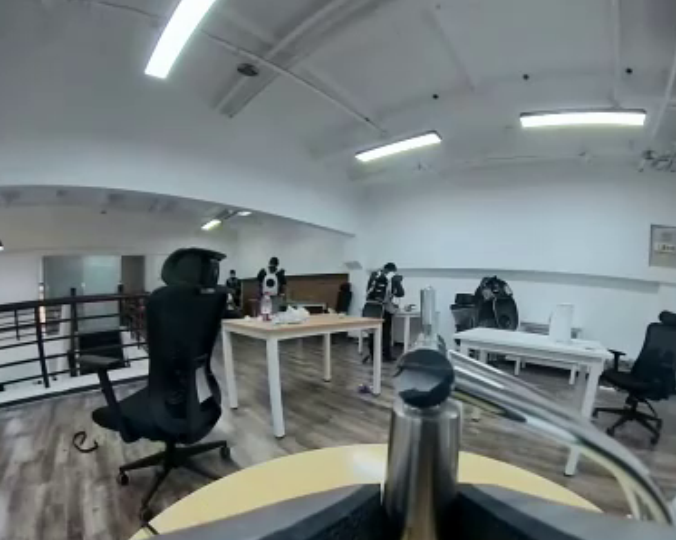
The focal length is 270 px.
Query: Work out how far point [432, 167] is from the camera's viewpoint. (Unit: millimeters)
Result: 4306 mm
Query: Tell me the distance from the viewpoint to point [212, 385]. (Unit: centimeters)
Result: 132.4 cm
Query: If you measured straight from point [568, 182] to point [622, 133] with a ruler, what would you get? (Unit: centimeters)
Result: 100.4 cm
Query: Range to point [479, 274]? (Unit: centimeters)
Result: 389.4 cm
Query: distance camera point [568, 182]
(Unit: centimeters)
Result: 303.5 cm
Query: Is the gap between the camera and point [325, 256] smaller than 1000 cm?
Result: yep
